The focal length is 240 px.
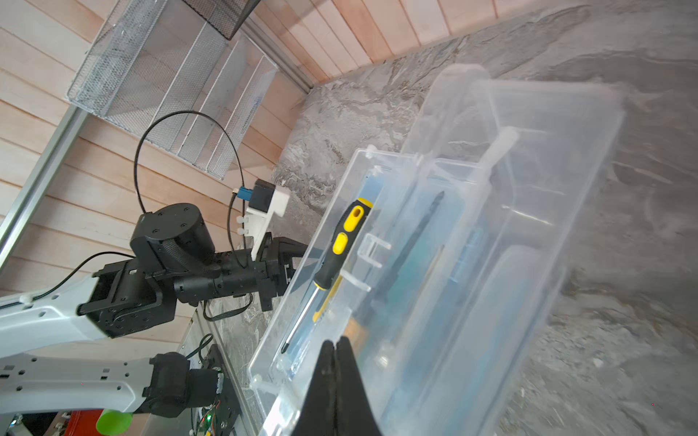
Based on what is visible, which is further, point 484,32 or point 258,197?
point 484,32

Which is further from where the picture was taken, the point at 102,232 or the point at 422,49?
the point at 102,232

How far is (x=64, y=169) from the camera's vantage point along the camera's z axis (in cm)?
54.6

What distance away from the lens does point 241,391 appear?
1.530 feet

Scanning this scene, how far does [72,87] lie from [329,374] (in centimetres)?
72.8

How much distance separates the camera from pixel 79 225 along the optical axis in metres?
0.579

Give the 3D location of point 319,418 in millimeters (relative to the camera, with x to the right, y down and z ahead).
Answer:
(-3, 47, 60)

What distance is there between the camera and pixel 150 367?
0.428 meters

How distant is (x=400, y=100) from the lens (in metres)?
0.462

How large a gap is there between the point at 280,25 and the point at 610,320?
806mm

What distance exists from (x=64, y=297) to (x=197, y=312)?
0.538 metres

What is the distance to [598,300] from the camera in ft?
0.645

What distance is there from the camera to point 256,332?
0.505 metres

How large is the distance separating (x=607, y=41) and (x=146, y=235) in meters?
0.522

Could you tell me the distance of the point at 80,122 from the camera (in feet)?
1.750

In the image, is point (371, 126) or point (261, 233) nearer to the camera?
point (261, 233)

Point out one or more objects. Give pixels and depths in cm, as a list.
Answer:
- black-and-yellow screwdriver [342, 242]: 23.6 cm

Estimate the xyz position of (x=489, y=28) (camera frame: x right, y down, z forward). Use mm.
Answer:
(245, -269, 376)
